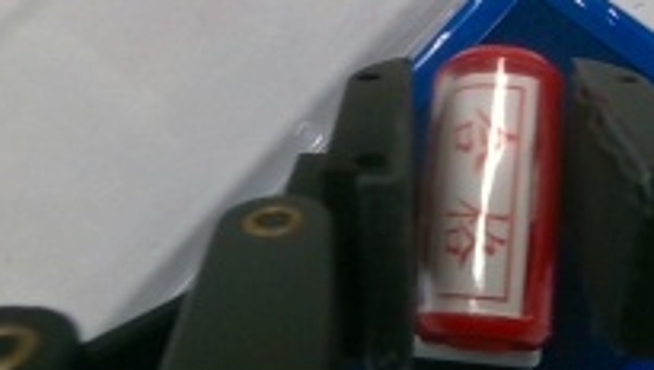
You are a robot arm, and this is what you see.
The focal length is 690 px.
Input: please estimate depth for the point at (470,183)
Options: 0.102 m | 0.055 m
Output: 0.102 m
Input: What depth does the camera see the point at (470,244) at?
Options: 0.100 m | 0.048 m
Output: 0.100 m
Input: Which is the closer of the two, the point at (106,161) or the point at (642,317)?
Options: the point at (106,161) | the point at (642,317)
Output: the point at (642,317)
Input: Judge whether the point at (87,141) lies more than 0.3 m away from the camera.
Options: No | Yes
Output: No
Input: Report the depth value at the point at (116,212).
Options: 0.172 m | 0.363 m
Output: 0.172 m
Input: Compute the depth of the point at (189,141) in camera coordinates.
Options: 0.174 m | 0.096 m
Output: 0.174 m
